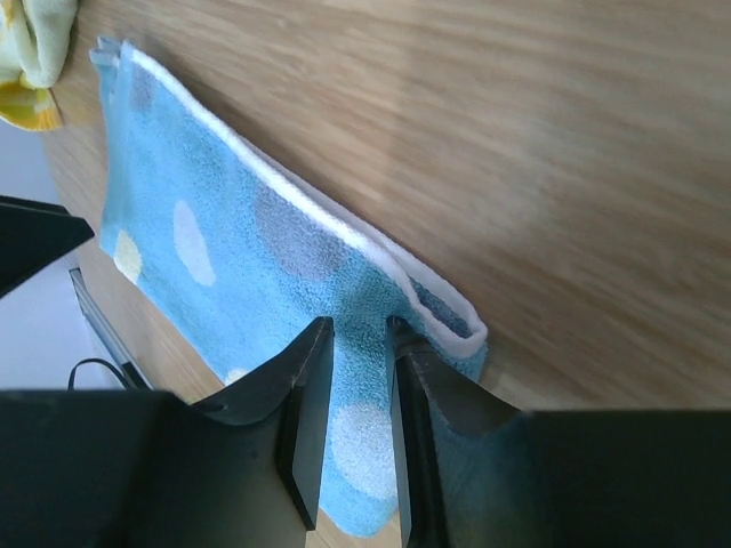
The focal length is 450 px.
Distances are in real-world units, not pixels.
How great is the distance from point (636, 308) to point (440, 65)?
2.86 inches

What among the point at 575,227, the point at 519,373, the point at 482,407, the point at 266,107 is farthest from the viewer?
the point at 266,107

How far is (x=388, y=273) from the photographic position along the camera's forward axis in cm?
13.6

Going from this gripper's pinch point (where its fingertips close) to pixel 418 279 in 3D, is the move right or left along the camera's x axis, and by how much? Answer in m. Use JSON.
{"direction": "right", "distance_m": 0.018}

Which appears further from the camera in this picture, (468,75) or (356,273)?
(356,273)

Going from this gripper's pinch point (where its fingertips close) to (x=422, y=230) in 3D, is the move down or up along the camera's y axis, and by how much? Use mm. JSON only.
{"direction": "up", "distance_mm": 31}

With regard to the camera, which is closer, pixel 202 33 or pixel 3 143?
pixel 202 33

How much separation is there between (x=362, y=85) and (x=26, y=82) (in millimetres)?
414

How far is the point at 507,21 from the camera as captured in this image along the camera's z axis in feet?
0.311

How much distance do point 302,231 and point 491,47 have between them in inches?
3.45

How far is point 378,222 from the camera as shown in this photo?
0.476 feet

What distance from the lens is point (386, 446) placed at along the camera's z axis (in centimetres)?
16.1

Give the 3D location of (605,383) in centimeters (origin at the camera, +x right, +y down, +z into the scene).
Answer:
(5.7, 2.6, 10.7)

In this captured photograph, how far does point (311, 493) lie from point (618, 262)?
0.085 m

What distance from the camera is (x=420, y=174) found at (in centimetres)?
12.6

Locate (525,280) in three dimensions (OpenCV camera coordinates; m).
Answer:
(0.040, 0.002, 0.113)

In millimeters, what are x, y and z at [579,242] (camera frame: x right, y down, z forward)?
(48, -7, 100)

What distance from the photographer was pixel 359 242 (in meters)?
0.142

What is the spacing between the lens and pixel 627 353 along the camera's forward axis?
10.0 centimetres

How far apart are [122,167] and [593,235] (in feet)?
0.810

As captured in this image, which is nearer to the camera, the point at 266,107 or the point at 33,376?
the point at 266,107

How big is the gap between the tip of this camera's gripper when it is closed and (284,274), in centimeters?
4.2

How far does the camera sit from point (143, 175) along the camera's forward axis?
23.6 cm

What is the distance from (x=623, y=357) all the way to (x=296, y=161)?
0.403 ft

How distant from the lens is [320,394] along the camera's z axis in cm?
11.3

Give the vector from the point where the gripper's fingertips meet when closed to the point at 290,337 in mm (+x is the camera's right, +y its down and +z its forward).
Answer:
(-29, 9, 38)

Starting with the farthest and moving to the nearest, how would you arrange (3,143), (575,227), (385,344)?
(3,143)
(385,344)
(575,227)
